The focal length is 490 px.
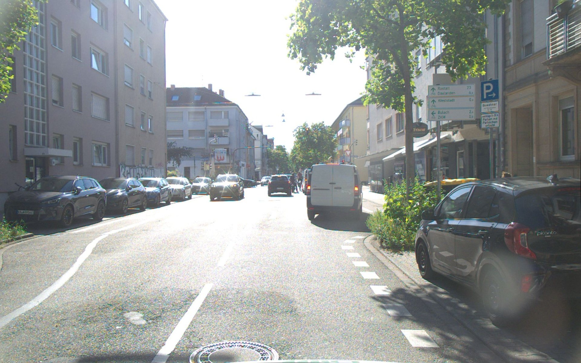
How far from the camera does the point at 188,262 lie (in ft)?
29.1

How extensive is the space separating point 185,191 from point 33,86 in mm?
12706

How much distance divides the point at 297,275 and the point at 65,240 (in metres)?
8.29

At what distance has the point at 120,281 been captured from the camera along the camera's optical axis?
7457 millimetres

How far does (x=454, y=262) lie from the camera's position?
6.28 m

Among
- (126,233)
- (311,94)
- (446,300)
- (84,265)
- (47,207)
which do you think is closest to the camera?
(446,300)

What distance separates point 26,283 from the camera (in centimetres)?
754

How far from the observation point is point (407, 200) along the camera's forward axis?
467 inches

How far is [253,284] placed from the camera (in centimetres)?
715

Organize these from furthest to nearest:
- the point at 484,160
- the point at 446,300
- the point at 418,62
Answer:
the point at 484,160 → the point at 418,62 → the point at 446,300

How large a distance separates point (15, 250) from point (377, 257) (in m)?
8.34

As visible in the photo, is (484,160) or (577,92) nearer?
(577,92)

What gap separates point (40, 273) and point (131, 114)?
29415 millimetres

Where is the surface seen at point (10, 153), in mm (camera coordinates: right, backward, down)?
(-11875, -20344, -989)

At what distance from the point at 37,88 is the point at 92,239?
42.9 feet

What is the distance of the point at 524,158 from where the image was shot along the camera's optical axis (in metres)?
16.6

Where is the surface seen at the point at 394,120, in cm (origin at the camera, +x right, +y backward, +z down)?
(715, -3534, -401)

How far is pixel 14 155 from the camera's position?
68.1 feet

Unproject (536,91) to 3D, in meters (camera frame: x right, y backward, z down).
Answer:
(7.35, -14.92, -2.54)

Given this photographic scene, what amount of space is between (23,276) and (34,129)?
16.9 metres

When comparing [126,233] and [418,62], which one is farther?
[126,233]

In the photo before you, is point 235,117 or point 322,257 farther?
point 235,117

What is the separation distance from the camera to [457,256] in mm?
6223
